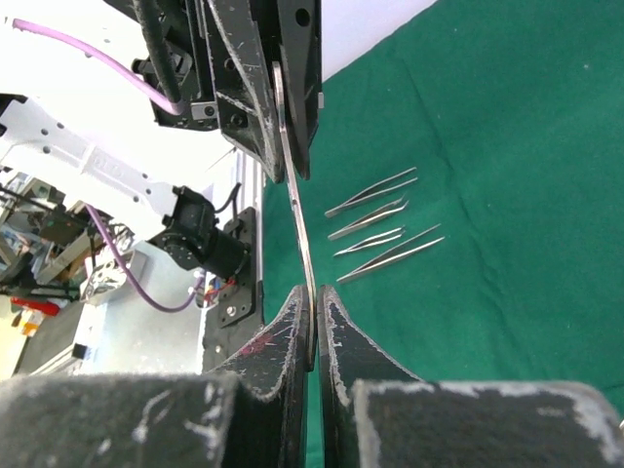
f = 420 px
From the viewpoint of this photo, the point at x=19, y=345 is 374.7 centimetres away.
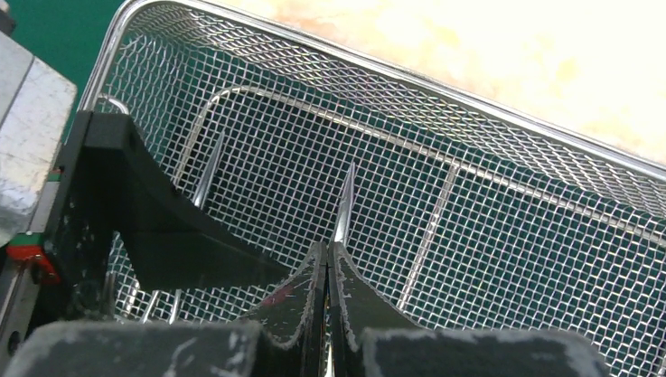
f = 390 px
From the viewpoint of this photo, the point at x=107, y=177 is 14.4 centimetres away.
